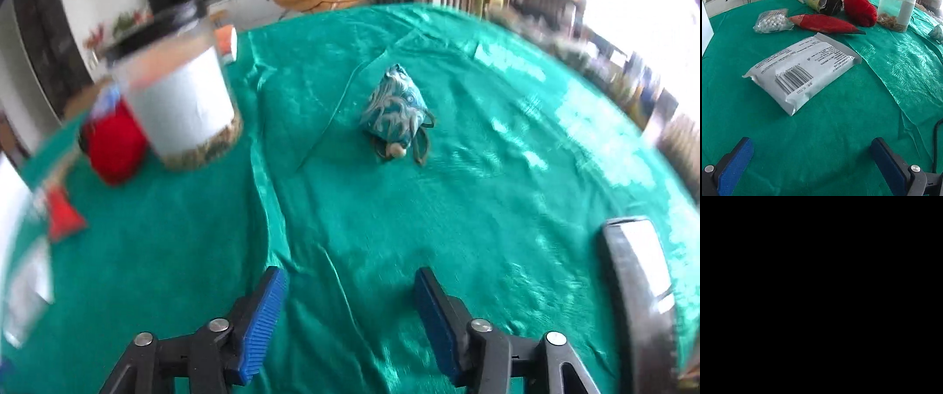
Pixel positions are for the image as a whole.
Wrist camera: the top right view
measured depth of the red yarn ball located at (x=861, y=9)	236 mm
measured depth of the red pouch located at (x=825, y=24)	208 mm
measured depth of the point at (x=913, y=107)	142 mm
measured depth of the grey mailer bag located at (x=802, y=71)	135 mm
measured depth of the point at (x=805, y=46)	165 mm
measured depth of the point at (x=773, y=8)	318 mm
